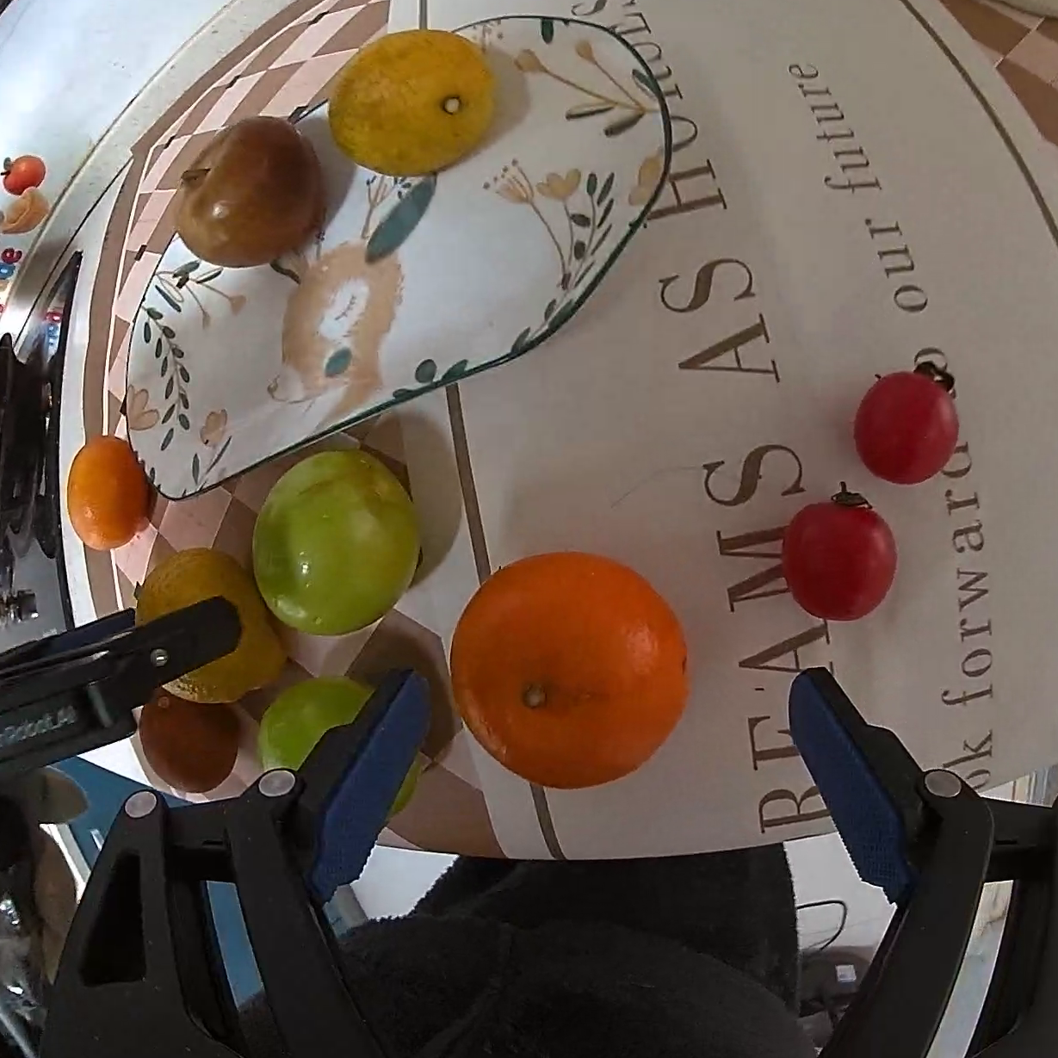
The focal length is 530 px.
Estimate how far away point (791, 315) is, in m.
0.14
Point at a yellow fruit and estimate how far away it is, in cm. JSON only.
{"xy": [412, 102], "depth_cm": 11.4}
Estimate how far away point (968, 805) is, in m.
0.06
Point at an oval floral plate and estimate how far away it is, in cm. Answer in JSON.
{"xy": [427, 281], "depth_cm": 16.1}
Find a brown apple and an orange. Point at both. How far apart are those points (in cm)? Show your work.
Brown apple: pixel (250, 200), depth ≈ 13.0 cm
Orange: pixel (570, 654), depth ≈ 12.0 cm
Gap across the image ≈ 18.9 cm
Depth gap = 13.0 - 12.0 = 1.0 cm
Straight-line distance = √(gap across the image² + depth gap²) = √(18.9² + 1.0²) = 18.9 cm
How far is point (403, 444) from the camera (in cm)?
17.5
